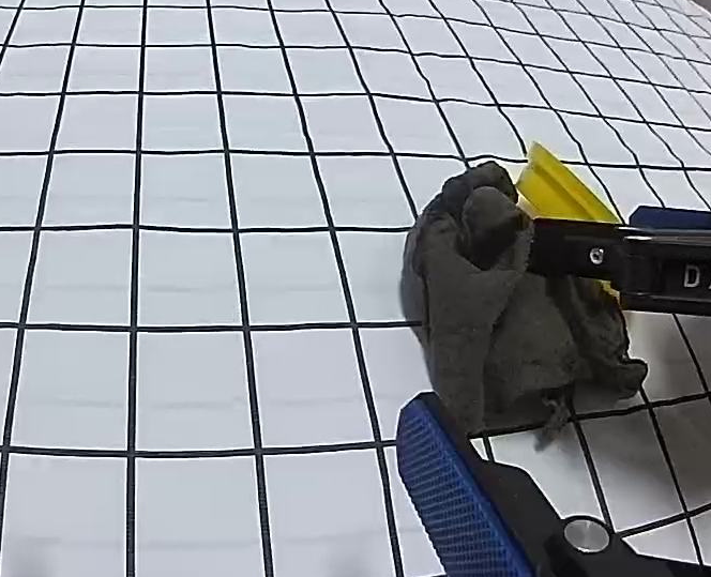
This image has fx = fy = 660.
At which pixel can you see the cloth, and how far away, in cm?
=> (504,313), 21.6 cm
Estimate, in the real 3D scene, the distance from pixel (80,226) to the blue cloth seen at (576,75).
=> I can't tell, because I don't see any blue cloth.
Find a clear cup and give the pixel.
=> I can't see the clear cup here.
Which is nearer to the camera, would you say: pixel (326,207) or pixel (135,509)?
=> pixel (135,509)
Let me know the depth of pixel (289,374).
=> around 22.0 cm
